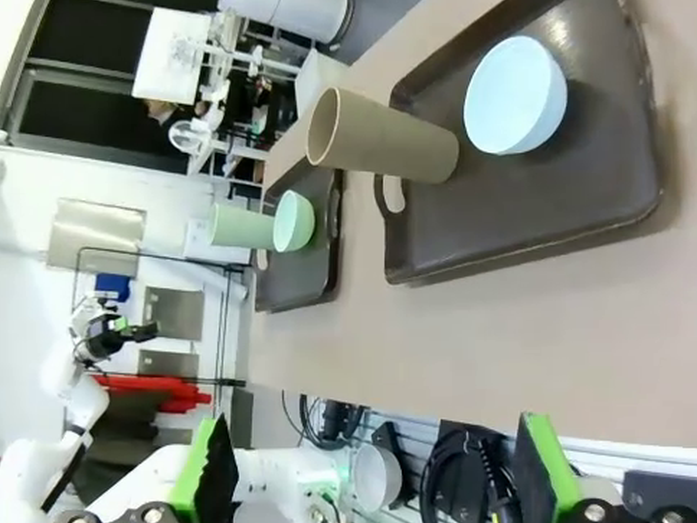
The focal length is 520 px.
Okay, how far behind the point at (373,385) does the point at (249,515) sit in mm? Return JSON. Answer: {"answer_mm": 2938}
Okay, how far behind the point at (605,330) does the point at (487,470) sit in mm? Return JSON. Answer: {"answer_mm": 252}
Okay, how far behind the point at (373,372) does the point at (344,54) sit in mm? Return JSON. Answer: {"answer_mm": 2408}
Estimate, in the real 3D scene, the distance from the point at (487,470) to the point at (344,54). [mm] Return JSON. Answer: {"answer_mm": 2942}
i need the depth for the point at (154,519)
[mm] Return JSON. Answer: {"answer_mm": 91}
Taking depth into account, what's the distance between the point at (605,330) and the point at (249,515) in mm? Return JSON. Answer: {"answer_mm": 3881}
